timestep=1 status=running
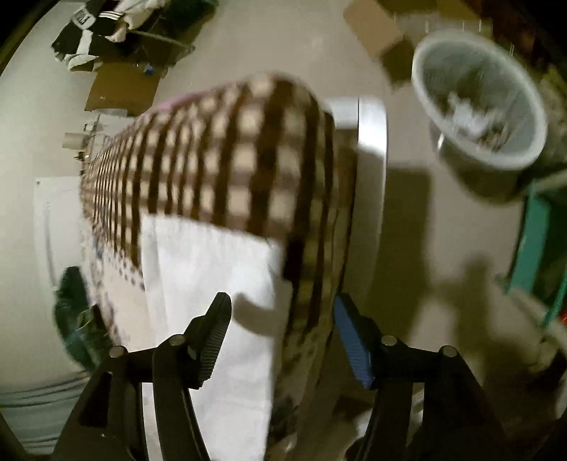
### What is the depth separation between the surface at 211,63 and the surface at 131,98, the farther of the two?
46.3 cm

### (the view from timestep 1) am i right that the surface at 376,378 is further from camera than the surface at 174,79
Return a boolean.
false

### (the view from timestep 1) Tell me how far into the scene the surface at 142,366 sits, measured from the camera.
5.8 cm

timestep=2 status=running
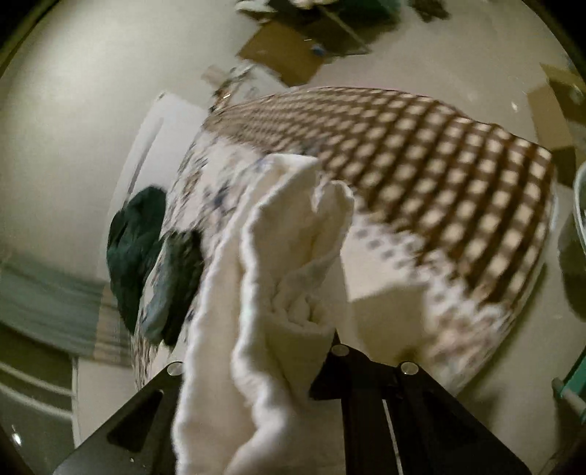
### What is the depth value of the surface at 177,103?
146.3 cm

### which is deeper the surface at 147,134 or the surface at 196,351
the surface at 147,134

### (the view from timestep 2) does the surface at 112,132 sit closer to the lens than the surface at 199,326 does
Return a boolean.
false

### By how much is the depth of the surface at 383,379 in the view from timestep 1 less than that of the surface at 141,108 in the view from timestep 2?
127.9 cm

